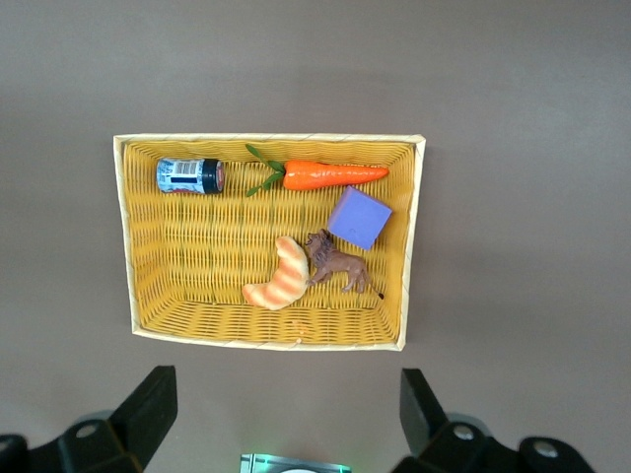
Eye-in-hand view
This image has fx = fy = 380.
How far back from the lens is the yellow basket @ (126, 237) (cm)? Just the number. 50.6
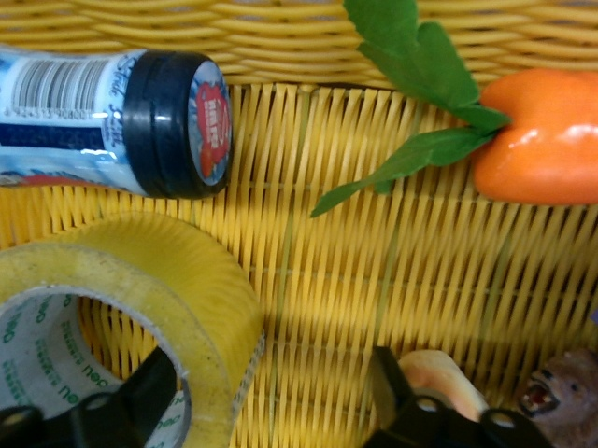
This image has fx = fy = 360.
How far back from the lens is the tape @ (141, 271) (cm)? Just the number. 11.5
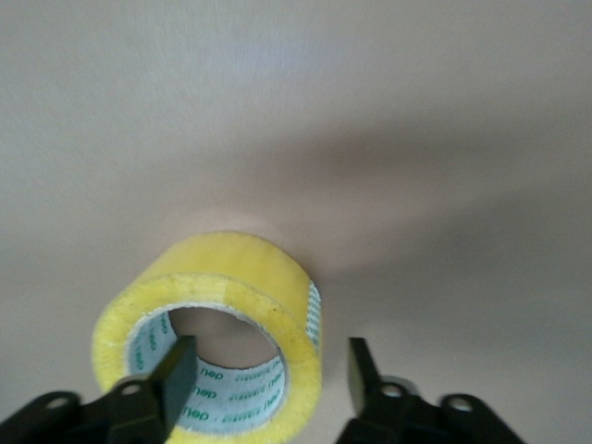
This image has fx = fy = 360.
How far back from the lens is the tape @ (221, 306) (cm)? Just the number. 14.9
